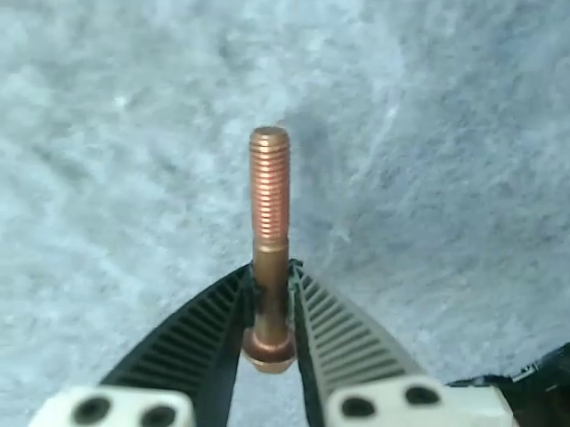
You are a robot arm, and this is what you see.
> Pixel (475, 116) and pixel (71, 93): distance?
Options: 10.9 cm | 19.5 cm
10.9 cm
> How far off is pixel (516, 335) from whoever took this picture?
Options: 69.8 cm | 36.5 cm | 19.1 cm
19.1 cm
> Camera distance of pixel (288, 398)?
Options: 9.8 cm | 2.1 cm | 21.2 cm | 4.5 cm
21.2 cm
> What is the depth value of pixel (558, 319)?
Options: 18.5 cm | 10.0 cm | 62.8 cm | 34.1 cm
18.5 cm
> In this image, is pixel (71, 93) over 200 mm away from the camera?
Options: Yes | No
No
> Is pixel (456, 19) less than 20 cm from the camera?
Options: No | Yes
Yes
